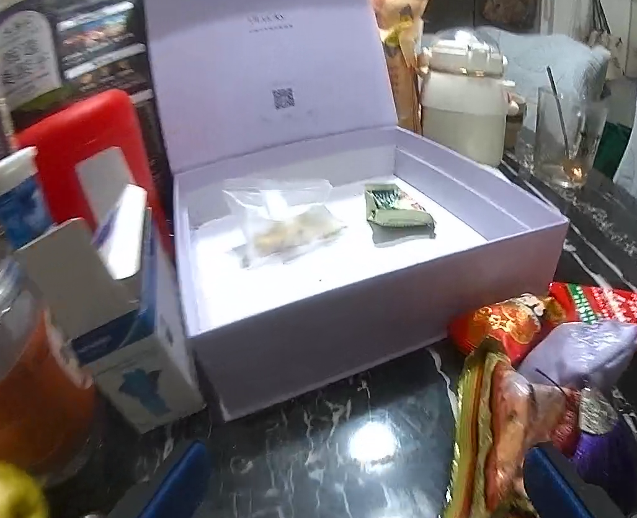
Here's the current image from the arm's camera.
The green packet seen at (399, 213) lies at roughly 28.5 cm from the camera.
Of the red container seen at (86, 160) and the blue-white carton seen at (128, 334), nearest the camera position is the blue-white carton.
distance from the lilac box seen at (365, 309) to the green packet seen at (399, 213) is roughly 13.3 cm
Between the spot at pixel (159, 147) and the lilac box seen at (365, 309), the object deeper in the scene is the spot at pixel (159, 147).
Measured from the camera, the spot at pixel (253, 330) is 15.6 cm away.
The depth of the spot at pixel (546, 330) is 16.6 cm.
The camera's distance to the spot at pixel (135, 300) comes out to 14.1 cm.
